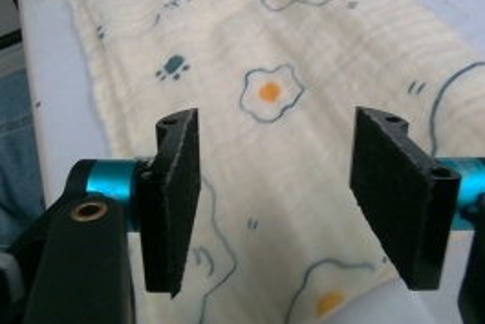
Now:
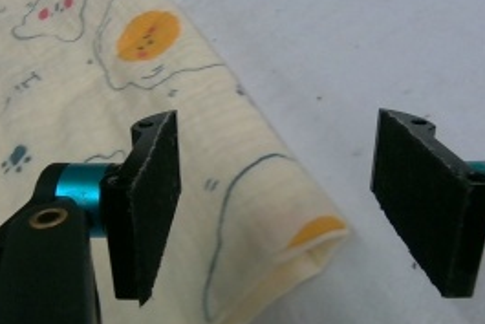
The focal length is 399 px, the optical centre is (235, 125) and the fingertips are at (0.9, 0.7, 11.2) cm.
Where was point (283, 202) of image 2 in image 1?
out of view
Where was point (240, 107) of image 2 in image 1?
[434, 19]
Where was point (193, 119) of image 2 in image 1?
[381, 28]
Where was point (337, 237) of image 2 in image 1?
out of view
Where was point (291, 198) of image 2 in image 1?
out of view
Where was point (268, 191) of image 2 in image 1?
out of view
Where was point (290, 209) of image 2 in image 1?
out of view
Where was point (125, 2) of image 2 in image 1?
out of view
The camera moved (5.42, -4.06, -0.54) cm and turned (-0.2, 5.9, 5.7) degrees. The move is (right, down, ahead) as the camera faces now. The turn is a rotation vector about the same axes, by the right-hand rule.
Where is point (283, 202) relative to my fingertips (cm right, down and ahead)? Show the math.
Same point in image 1: out of view, so can't triangulate
Depth ≈ 13.3 cm
Right of the camera = (x - centre x) * depth / focal length = (283 - 235) * 13.3 / 399 = 1.6 cm
Down from the camera = (y - centre y) * depth / focal length = (202 - 125) * 13.3 / 399 = 2.6 cm
Offset = (right, down, depth) - fingertips = (1.6, 2.6, 13.3) - (0.9, 0.7, 11.2) = (0.7, 1.9, 2.1) cm
Would closing now pinch that exact spot? no
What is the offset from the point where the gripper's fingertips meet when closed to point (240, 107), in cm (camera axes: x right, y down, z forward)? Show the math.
Same point in image 1: (434, 19)
Lens distortion: small
Corrected for the turn = (434, 19) rotated by (0.2, -5.9, -5.7) degrees = (374, 6)
Shift in x = 374 - 240 = 134 px
Pixels from centre = 374 - 235 = 139 px
Depth = (focal length * move right - pixels from centre * move ahead) / shift = (399 * 5.42 - 139 * (-0.54)) / 134 = (2162.58 - (-75.06)) / 134 = 2237.64 / 134 = 16.7 cm
Right of the camera = (x - centre x) * depth / focal length = (240 - 235) * 16.7 / 399 = 0.2 cm
Down from the camera = (y - centre y) * depth / focal length = (107 - 125) * 16.7 / 399 = -0.8 cm
Offset = (right, down, depth) - fingertips = (0.2, -0.8, 16.7) - (0.9, 0.7, 11.2) = (-0.7, -1.5, 5.5) cm
Would closing now pinch that exact spot? no
